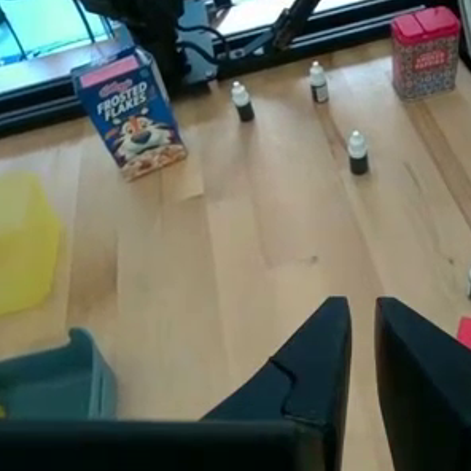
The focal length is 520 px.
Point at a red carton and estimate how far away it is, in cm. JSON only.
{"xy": [424, 31], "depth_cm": 53.1}
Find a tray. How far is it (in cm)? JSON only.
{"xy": [53, 384], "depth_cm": 42.3}
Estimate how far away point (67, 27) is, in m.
2.381
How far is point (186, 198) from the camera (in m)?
0.540
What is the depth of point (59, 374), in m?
0.421
